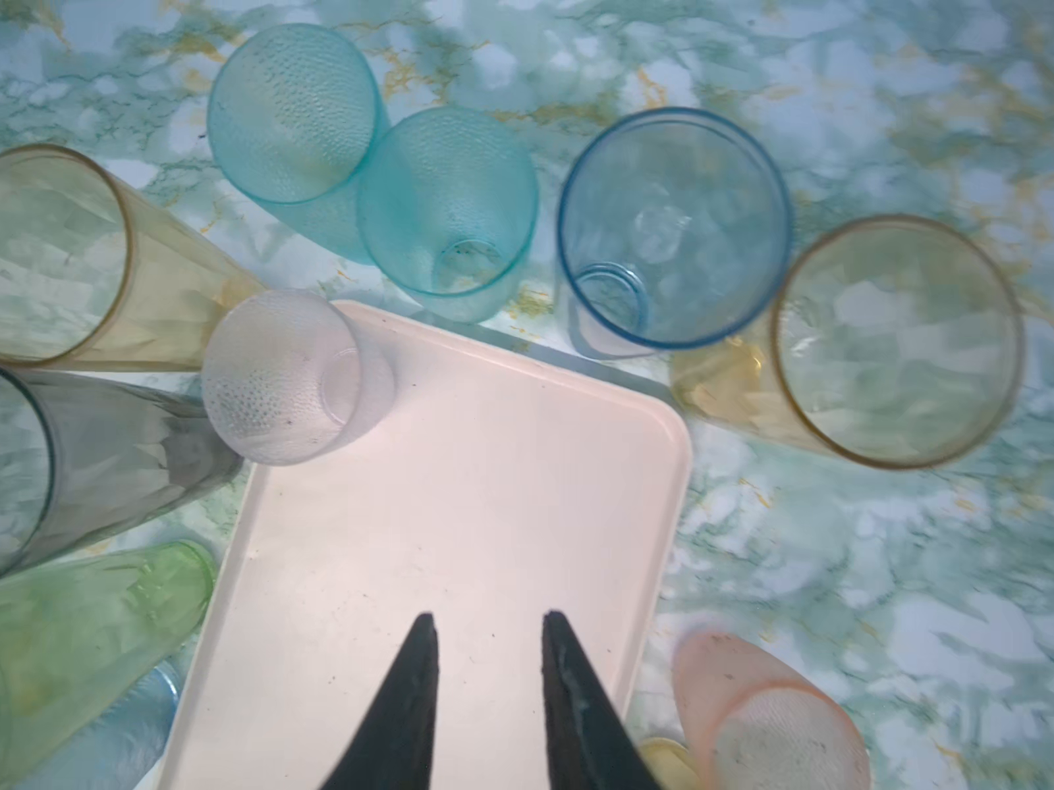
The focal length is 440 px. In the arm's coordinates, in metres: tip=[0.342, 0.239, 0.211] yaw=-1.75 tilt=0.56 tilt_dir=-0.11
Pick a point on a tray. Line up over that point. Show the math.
Tray: at (495, 511)
Where the gripper would land: (497, 495)
Offset right in the picture ≈ -0.001 m
Offset up in the picture ≈ -0.009 m
Picture right, in the arm's axes = (cos(yaw), sin(yaw)) = (cos(-1.75), sin(-1.75)) = (-0.178, -0.984)
Picture up, in the arm's axes = (-sin(yaw), cos(yaw)) = (0.984, -0.178)
Move = offset right × picture right + offset up × picture up = -0.001 × (-0.178, -0.984) + (-0.009) × (0.984, -0.178) = (-0.009, 0.003) m
New position = tip + move = (0.342, 0.239) + (-0.009, 0.003) = (0.333, 0.242) m
Length of the move = √((-0.009)² + 0.003²) = 0.009 m
Already lined up (within 0.02 m)? 0.009 < 0.02, so yes
